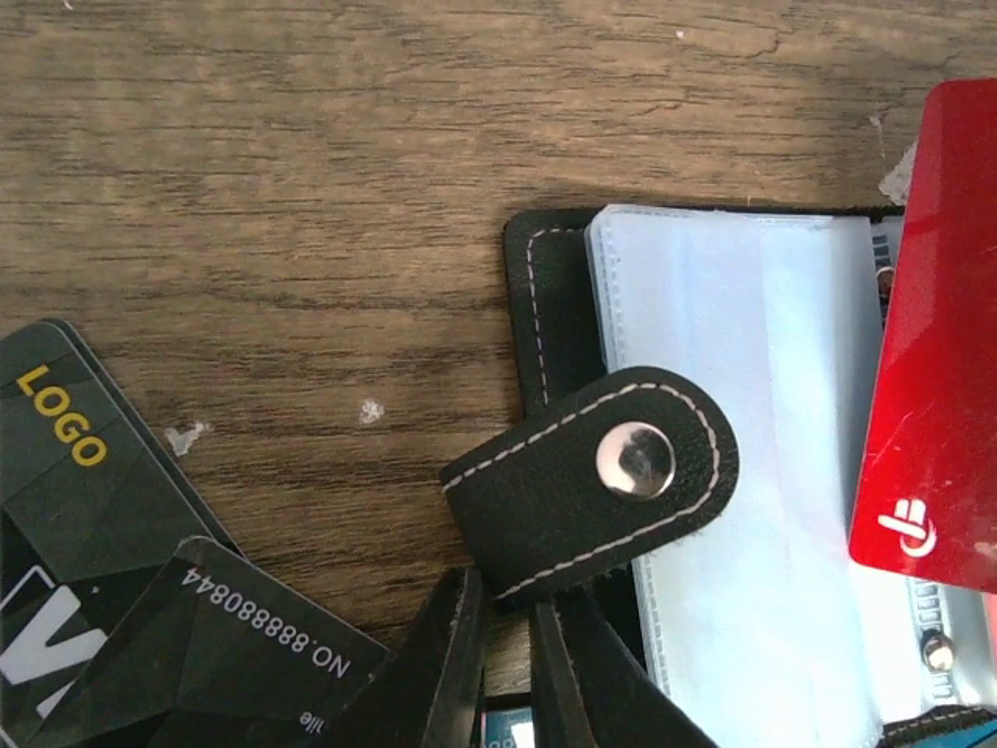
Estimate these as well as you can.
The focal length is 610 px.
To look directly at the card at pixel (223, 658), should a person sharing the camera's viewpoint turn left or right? left
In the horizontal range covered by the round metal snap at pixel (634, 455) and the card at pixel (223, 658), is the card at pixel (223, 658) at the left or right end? left
